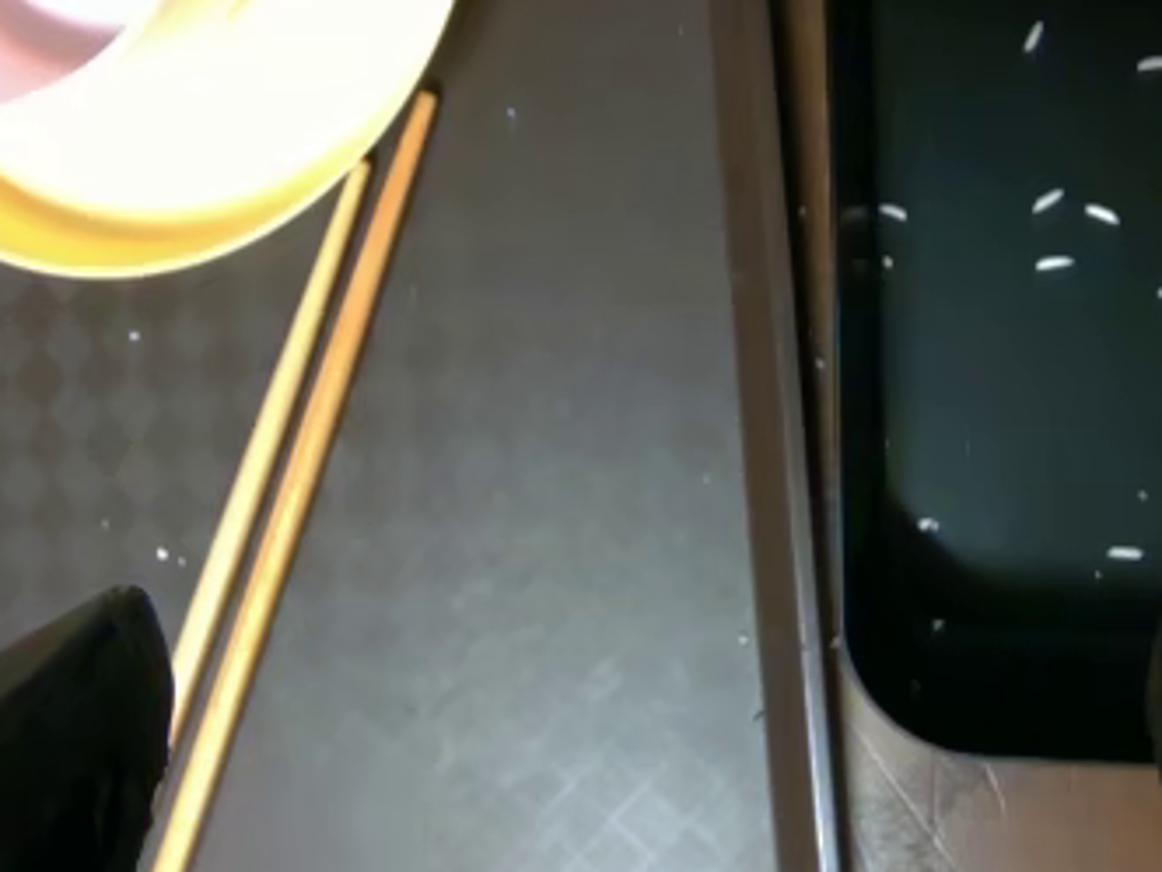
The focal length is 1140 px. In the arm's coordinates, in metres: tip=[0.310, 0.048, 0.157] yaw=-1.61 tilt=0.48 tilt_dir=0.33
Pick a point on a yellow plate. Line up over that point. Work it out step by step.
Yellow plate: at (113, 180)
Spot straight below the gripper: (773, 434)
Error right in the picture ≈ -0.165 m
Error up in the picture ≈ 0.060 m
Picture right, in the arm's axes = (cos(yaw), sin(yaw)) = (cos(-1.61), sin(-1.61)) = (-0.039, -0.999)
Picture up, in the arm's axes = (-sin(yaw), cos(yaw)) = (0.999, -0.039)
Move = error right × picture right + error up × picture up = -0.165 × (-0.039, -0.999) + 0.060 × (0.999, -0.039) = (0.066, 0.162) m
New position = tip + move = (0.310, 0.048) + (0.066, 0.162) = (0.376, 0.210) m
Distance to move = √(0.066² + 0.162²) = 0.175 m
Lined up already (within 0.02 m)? 0.175 ≥ 0.02, so no
